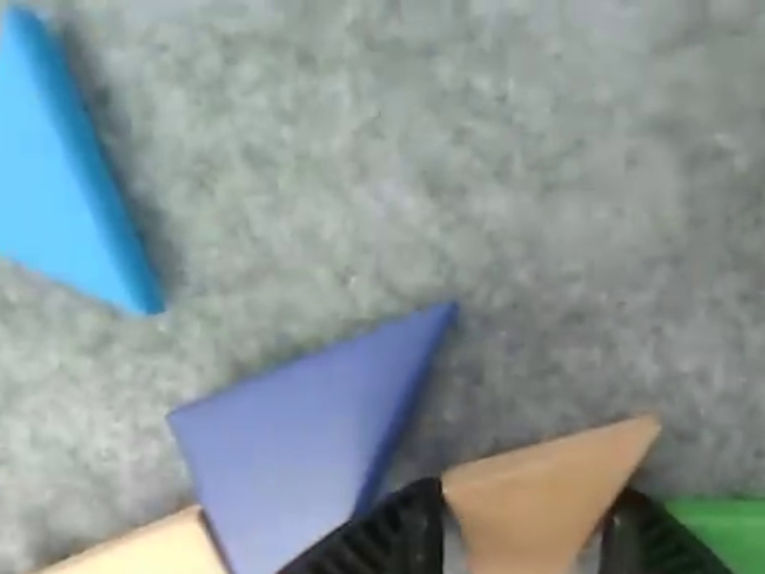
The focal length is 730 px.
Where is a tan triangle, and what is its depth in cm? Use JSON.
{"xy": [535, 501], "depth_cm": 11.2}
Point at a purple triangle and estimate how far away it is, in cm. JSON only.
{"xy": [299, 448], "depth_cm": 11.4}
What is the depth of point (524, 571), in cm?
11.5
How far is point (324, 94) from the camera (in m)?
0.114
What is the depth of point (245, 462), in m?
0.115
